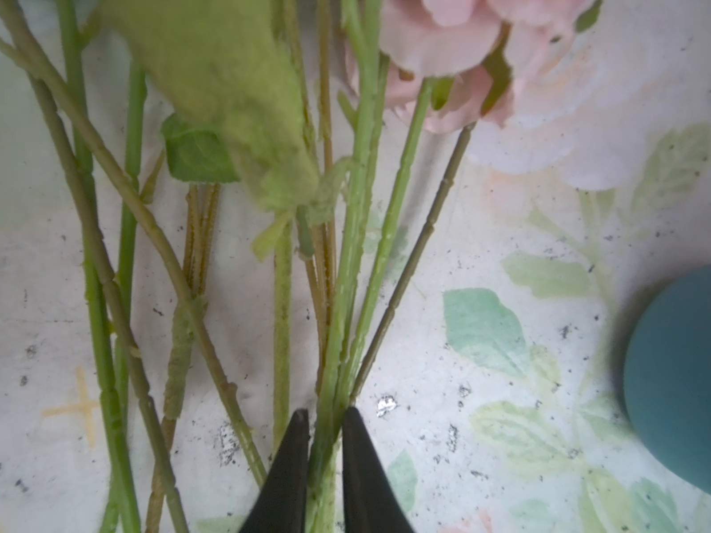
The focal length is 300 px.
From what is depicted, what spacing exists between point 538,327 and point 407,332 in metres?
0.064

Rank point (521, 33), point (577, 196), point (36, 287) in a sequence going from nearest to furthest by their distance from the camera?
point (521, 33), point (36, 287), point (577, 196)

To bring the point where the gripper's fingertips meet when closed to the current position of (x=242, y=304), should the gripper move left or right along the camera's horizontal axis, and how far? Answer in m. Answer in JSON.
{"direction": "left", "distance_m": 0.038}

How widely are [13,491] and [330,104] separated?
0.649ft

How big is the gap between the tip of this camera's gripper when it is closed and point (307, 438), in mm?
16

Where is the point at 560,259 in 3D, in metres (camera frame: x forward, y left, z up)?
(0.149, -0.094, 0.003)

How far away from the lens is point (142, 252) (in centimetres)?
11.3

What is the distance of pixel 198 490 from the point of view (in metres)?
0.126

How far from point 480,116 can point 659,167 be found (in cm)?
11.1

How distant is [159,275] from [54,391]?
0.061 meters

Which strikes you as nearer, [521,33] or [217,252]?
[521,33]

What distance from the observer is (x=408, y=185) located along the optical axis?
131 mm

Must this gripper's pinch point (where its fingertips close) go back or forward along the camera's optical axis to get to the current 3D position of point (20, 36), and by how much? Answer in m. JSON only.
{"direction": "back", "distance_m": 0.019}

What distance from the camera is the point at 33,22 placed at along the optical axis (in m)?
0.098

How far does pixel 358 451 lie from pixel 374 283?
66 millimetres

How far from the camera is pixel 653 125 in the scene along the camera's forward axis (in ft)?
0.499

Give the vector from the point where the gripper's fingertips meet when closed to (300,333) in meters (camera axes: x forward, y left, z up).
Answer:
(0.033, 0.014, 0.021)

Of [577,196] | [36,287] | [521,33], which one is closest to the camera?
[521,33]

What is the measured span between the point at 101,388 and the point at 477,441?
0.157m

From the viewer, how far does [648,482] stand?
17.1 cm

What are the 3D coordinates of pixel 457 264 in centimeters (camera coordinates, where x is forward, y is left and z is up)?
(13.9, -4.5, 0.1)

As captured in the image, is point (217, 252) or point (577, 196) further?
point (577, 196)

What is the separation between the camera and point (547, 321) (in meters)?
0.151

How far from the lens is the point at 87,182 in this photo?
90 mm

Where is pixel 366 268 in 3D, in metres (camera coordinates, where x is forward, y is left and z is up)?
(0.131, -0.004, 0.000)

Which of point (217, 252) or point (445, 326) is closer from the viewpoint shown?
point (217, 252)

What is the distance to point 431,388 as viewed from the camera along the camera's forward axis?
14.3cm
